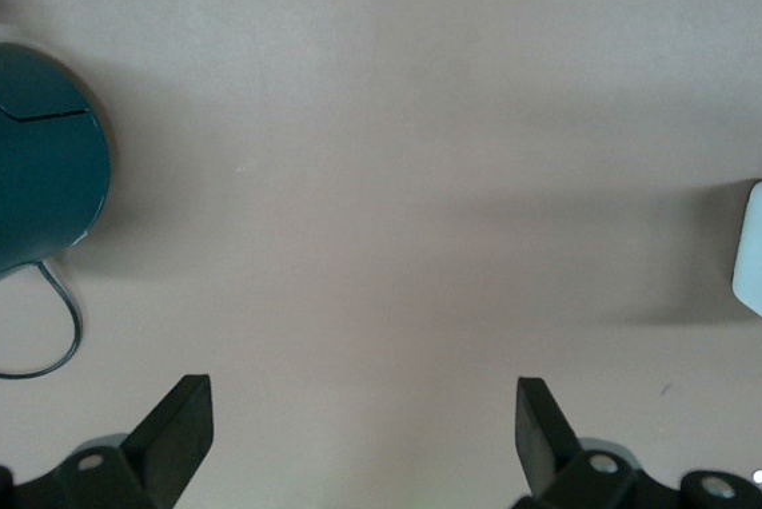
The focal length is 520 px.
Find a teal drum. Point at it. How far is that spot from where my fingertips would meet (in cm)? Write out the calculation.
Where the fingertips would meet: at (364, 411), depth ≈ 16.4 cm
Teal drum: at (38, 163), depth ≈ 44.5 cm
Forward = object depth - fingertip depth = 44.5 - 16.4 = 28.1 cm
Right of the fingertips ≈ -30.1 cm
Down from the fingertips ≈ -10.7 cm
Distance = √(forward² + right² + down²) = √(28.1² + (-30.1)² + (-10.7)²) = 42.5 cm
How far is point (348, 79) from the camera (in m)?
0.538
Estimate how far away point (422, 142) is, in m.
0.555
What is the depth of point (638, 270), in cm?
59.1
